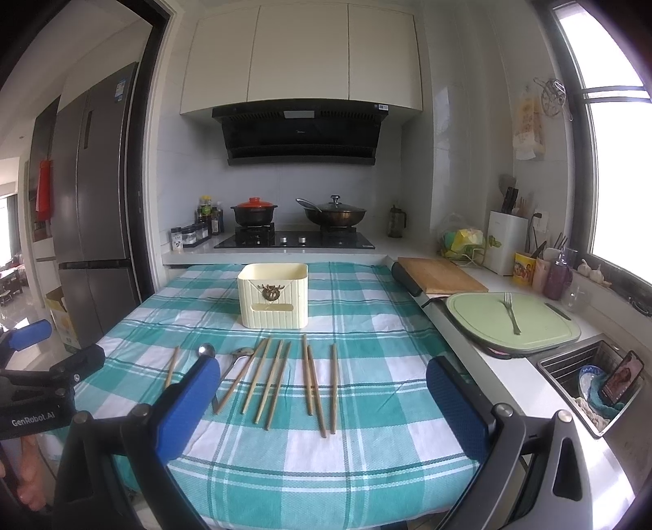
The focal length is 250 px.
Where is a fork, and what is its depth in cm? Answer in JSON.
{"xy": [508, 295], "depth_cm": 55.9}
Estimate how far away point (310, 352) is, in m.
0.498
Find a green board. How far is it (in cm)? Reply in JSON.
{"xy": [481, 313], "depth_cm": 49.7}
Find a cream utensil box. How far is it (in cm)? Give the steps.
Pixel: (272, 291)
Edge pixels: (239, 296), (307, 296)
Size in the image = 307 - 239 = 68 px
Real size ≈ 15.6 cm
Distance from the camera = focal length * real size / size in the image = 250 * 15.6 / 68 = 57.4 cm
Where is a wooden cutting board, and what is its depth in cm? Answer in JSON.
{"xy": [438, 277], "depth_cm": 71.9}
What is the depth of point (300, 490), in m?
0.221
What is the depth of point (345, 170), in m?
1.443
